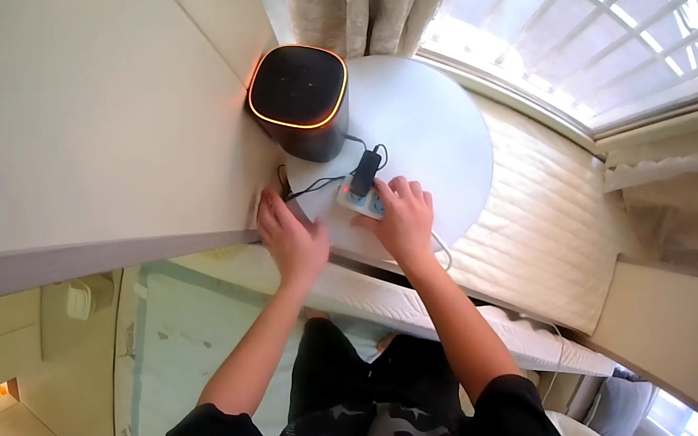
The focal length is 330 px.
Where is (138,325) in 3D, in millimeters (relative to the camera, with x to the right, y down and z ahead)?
(-1005, 507, 1269)

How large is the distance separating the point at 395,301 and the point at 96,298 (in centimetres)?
185.8

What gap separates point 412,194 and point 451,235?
0.134 meters

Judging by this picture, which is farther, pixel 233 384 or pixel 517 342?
pixel 517 342

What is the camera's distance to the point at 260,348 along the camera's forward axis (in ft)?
1.377

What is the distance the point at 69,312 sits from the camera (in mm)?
1389

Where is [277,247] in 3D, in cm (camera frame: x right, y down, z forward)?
(-11.3, 4.6, 50.6)

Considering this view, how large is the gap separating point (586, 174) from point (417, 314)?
0.793 metres

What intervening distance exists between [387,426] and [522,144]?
0.865 m

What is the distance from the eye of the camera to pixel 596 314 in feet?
2.894

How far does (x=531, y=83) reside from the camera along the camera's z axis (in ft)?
3.060

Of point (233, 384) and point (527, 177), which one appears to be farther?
point (527, 177)

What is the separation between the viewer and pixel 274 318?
17.64 inches

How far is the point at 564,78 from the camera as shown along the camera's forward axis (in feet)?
2.839

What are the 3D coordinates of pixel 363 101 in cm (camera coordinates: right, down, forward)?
(3.0, -21.2, 56.9)

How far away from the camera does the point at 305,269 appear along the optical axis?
0.488 m

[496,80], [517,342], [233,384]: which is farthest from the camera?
[496,80]

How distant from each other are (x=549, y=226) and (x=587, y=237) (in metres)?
0.188

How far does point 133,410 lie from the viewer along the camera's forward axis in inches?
48.61

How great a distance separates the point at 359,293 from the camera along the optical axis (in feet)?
1.957

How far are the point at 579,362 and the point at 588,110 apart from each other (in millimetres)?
840

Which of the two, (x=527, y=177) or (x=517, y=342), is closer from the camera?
(x=517, y=342)

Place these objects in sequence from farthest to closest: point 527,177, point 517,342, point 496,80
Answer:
point 527,177 → point 496,80 → point 517,342
